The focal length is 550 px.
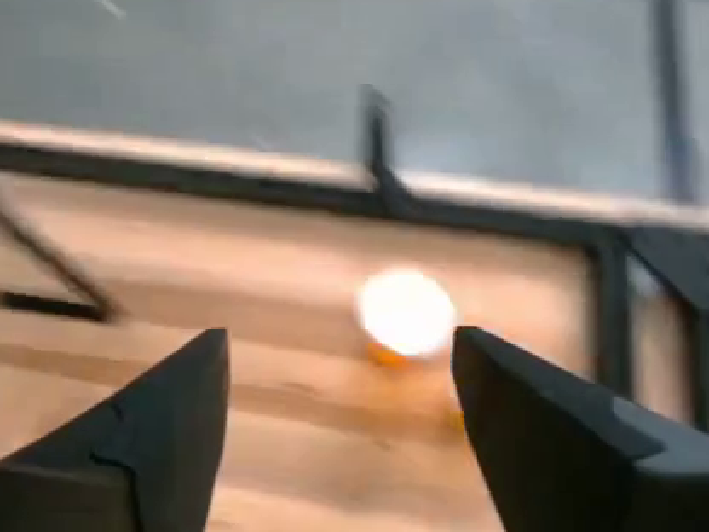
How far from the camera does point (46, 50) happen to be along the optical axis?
139.3 cm

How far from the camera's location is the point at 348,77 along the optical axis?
1.354 meters

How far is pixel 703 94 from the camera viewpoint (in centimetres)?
130.9

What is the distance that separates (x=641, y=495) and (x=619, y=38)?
1.581m

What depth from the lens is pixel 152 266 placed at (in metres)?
0.366

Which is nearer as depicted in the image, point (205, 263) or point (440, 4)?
point (205, 263)

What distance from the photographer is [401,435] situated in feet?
1.100

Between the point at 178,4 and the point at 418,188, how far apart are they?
1356 millimetres

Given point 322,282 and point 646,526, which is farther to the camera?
point 322,282

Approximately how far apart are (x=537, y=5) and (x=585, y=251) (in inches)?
49.87

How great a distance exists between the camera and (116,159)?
1.259 ft

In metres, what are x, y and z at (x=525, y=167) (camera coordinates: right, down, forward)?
(0.373, -0.216, 1.255)

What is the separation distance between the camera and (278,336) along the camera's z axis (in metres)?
0.353

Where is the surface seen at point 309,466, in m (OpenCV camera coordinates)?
(-0.027, 0.118, 0.328)

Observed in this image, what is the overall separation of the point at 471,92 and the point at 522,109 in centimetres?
12.2

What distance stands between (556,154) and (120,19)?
1.172m

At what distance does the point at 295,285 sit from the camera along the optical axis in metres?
0.365

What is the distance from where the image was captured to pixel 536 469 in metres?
0.081

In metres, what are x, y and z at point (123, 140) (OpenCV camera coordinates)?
(-0.170, -0.092, 0.390)

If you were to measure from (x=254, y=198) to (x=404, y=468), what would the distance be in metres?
0.198

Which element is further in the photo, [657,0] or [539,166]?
[657,0]

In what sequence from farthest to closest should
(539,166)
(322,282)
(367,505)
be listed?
(539,166), (322,282), (367,505)

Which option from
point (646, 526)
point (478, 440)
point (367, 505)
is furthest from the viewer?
point (367, 505)
